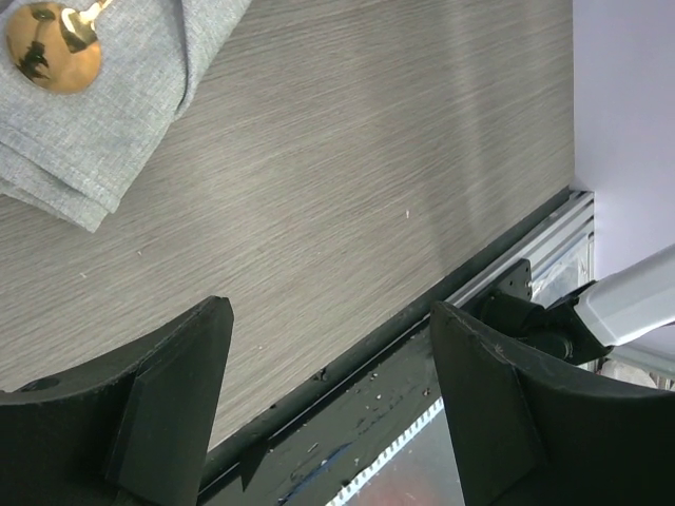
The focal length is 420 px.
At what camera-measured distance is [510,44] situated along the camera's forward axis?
468mm

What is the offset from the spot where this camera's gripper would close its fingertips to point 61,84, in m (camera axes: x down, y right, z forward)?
(-0.105, -0.137, 0.058)

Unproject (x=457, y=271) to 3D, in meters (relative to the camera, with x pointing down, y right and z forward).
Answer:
(0.019, 0.143, 0.500)

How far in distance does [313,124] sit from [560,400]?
0.993 feet

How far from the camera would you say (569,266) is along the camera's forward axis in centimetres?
66.4

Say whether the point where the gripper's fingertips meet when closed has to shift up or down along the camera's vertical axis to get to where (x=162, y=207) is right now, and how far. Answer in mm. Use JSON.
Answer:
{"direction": "up", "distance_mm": 50}

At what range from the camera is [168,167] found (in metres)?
0.271

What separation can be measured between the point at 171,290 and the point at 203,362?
0.189 metres

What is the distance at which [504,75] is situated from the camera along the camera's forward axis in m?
0.472

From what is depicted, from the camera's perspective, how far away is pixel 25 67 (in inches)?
7.71

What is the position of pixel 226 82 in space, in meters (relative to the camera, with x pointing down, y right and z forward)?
(-0.119, -0.077, 0.283)

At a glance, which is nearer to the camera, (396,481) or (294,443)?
(294,443)

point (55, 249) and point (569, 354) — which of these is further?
point (569, 354)

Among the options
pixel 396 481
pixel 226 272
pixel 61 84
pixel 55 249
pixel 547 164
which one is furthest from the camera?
pixel 547 164

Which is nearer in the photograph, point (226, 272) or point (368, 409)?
point (226, 272)

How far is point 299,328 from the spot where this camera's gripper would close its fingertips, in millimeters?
222

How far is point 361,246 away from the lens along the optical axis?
0.389 meters

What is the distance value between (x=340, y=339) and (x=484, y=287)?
22.5 centimetres

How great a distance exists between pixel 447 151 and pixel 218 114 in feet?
0.821

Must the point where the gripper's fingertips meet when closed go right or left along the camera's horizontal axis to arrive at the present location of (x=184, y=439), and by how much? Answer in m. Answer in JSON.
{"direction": "left", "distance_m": 0.035}

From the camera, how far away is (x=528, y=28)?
1.584ft

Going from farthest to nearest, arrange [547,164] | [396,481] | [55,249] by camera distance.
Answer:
[547,164] > [396,481] > [55,249]

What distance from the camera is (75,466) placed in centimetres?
6.1

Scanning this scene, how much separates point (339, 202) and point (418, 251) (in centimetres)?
12.1

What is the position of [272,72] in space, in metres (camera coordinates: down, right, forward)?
(-0.134, -0.048, 0.302)

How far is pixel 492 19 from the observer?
439mm
